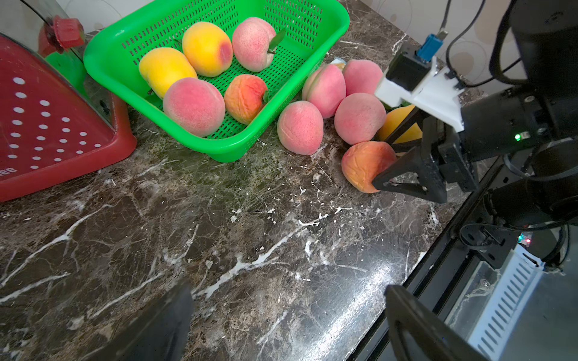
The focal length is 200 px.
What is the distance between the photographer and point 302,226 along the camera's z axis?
303 millimetres

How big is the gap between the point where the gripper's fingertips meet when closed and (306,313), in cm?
20.0

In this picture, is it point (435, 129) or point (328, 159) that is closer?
point (435, 129)

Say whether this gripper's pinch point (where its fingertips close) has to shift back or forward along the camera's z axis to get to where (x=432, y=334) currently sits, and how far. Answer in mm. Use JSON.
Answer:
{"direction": "back", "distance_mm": 29}

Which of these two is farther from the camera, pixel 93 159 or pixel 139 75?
pixel 139 75

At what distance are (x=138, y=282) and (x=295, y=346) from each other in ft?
0.686

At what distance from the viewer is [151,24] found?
1.041ft

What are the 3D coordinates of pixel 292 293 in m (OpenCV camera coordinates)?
(0.007, 0.141, 0.267)

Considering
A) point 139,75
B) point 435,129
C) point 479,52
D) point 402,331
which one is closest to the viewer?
point 402,331

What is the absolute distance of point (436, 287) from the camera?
0.290 m

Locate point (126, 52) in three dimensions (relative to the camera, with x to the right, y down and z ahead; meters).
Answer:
(-0.242, -0.179, 0.305)

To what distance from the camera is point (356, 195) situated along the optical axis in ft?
1.090

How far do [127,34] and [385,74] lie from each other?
0.361 metres

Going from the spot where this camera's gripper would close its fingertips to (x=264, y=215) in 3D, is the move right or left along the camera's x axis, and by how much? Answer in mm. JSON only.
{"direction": "left", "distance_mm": 33}

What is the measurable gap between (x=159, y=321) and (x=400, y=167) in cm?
24.3

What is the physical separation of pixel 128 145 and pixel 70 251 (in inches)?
5.72

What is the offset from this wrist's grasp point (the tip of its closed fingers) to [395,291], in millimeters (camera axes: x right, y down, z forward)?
(47, -5, -7)

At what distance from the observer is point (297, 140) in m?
0.303

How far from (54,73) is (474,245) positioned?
1.847 feet

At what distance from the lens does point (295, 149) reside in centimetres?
31.7

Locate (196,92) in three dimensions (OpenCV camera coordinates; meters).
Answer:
(-0.121, -0.107, 0.270)

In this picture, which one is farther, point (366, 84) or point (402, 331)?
point (366, 84)

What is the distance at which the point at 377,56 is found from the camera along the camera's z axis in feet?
1.584

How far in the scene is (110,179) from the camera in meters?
0.301

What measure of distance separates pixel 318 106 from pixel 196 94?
0.605ft

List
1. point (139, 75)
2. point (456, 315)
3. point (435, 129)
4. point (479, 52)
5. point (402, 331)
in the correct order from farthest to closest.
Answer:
1. point (479, 52)
2. point (139, 75)
3. point (456, 315)
4. point (435, 129)
5. point (402, 331)

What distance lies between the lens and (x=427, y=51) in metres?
0.183
